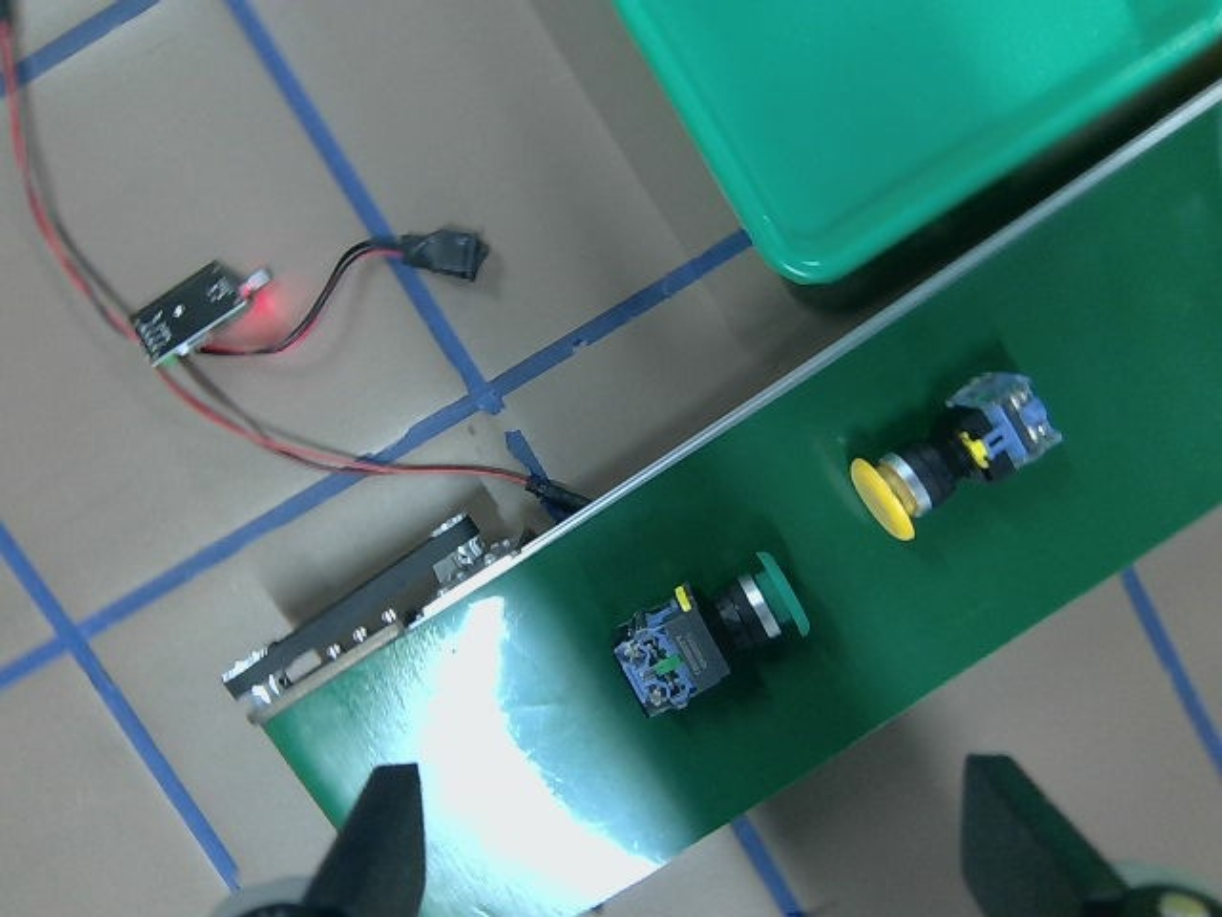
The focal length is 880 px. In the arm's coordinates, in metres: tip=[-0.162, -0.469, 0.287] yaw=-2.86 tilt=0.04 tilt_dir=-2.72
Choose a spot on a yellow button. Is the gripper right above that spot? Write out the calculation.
Yellow button: at (875, 495)
Spot straight below the gripper: (624, 546)
Offset right in the image ≈ 0.104 m
Offset up in the image ≈ 0.021 m
Image right, in the arm's axes = (cos(yaw), sin(yaw)) = (cos(-2.86), sin(-2.86)) = (-0.961, -0.278)
Image up, in the arm's axes = (-sin(yaw), cos(yaw)) = (0.278, -0.961)
Move = offset right · image right + offset up · image up = 0.104 · (-0.961, -0.278) + 0.021 · (0.278, -0.961) = (-0.094, -0.049) m
New position = tip + move = (-0.162, -0.469) + (-0.094, -0.049) = (-0.256, -0.518) m
Distance to move = √((-0.094)² + (-0.049)²) = 0.106 m
Lined up (within 0.02 m)? 0.106 ≥ 0.02, so no
